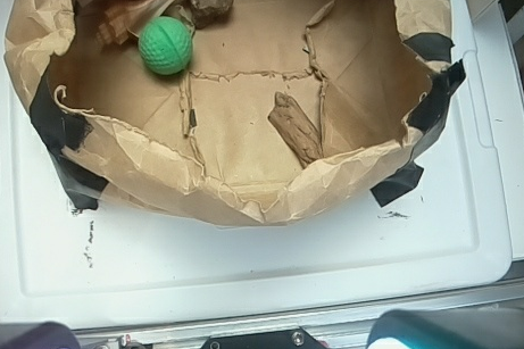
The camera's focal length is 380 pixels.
[request] Quick one: is the larger green dimpled ball under 1.5 centimeters wide?
[reply] no
[request] What depth does the camera see the larger green dimpled ball at, in cm?
[reply] about 26.2 centimeters
